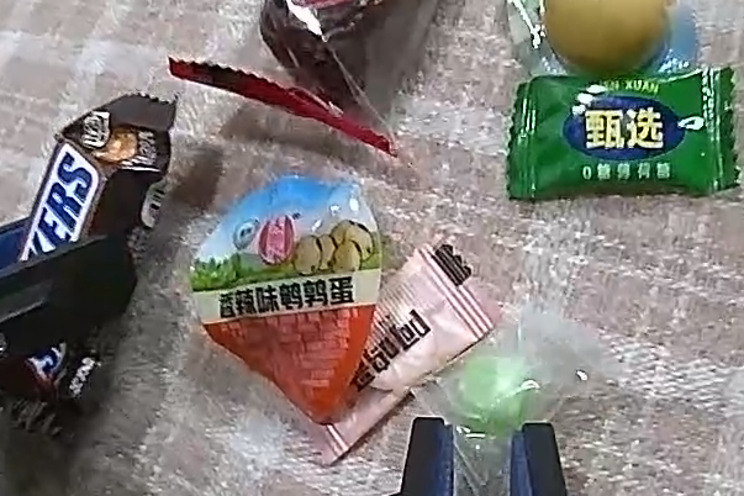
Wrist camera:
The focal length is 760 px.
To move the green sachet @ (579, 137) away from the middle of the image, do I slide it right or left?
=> right
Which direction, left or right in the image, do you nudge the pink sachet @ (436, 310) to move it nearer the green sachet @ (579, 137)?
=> right
